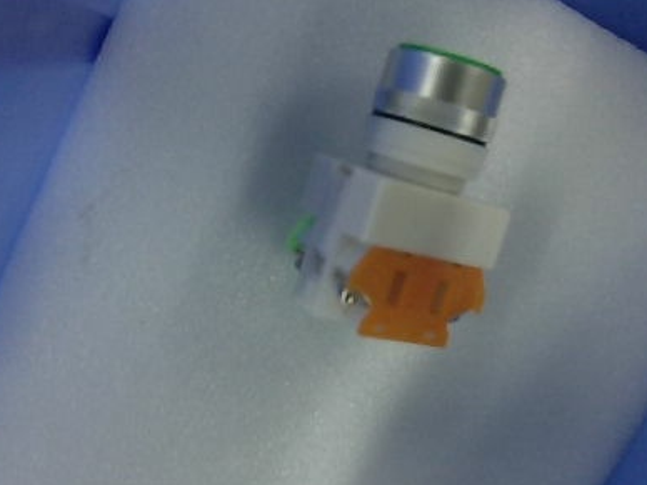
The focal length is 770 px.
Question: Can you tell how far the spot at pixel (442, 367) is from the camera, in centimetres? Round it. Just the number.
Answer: 24

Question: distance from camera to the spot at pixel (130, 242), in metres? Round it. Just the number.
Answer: 0.22

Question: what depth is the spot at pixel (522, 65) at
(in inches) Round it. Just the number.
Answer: 9

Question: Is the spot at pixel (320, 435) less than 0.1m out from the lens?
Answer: nope

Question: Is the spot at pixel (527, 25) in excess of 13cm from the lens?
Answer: yep

